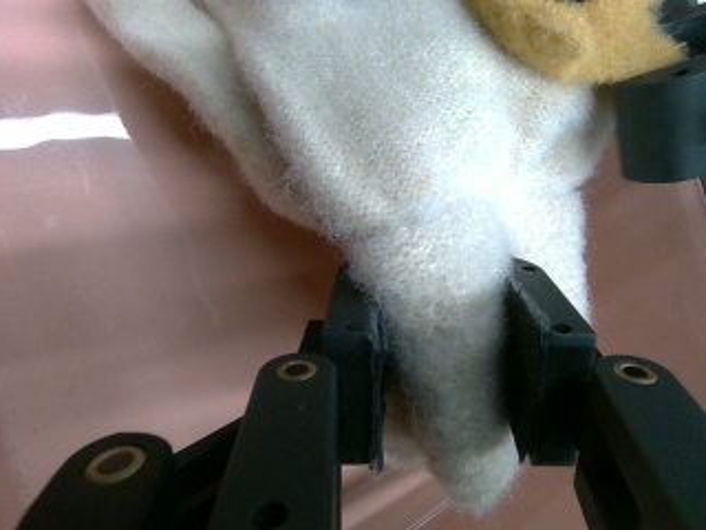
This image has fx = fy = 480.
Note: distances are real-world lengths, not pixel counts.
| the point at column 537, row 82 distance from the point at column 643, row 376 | 5.6 centimeters |
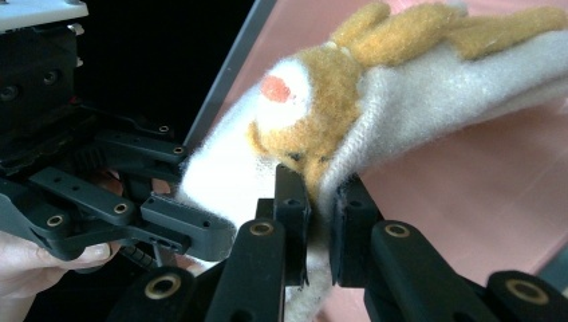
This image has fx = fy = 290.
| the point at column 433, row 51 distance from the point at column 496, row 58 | 1.7 centimeters |
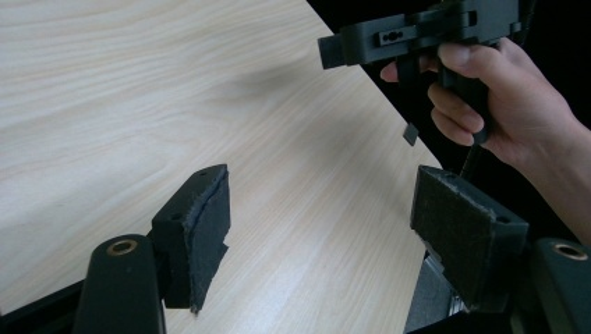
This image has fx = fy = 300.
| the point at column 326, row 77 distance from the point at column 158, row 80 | 20.9 centimeters |
